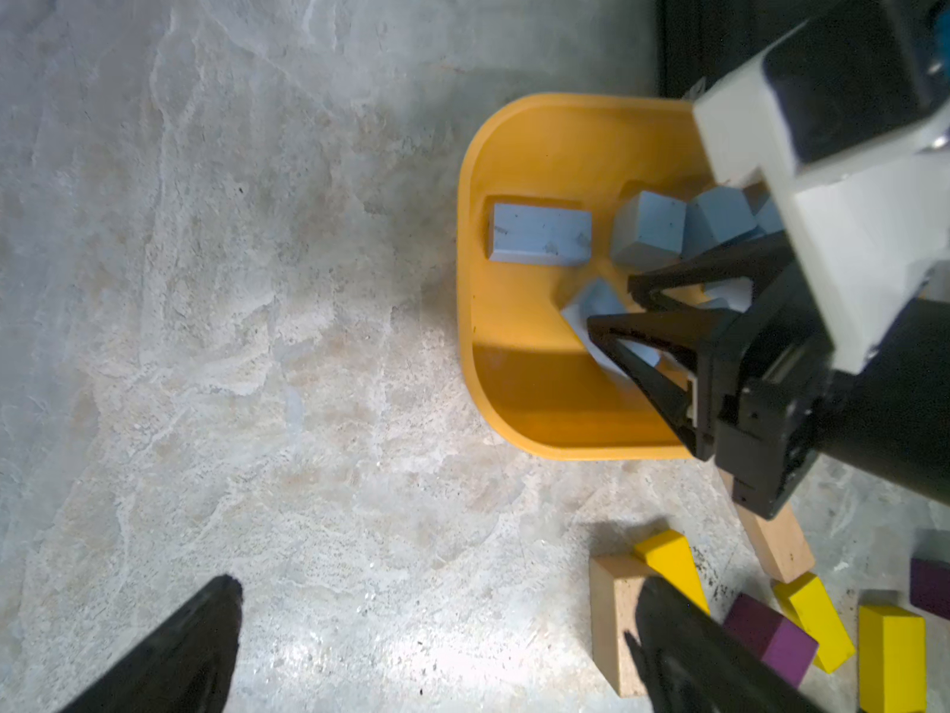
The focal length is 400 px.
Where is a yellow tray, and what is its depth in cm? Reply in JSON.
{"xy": [565, 150], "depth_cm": 22.4}
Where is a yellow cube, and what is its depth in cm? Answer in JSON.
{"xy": [893, 664], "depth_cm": 25.0}
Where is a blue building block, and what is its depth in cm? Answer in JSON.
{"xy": [652, 216], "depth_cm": 23.2}
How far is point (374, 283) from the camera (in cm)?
24.3
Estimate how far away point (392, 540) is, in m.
0.24
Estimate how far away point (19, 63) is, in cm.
22.9
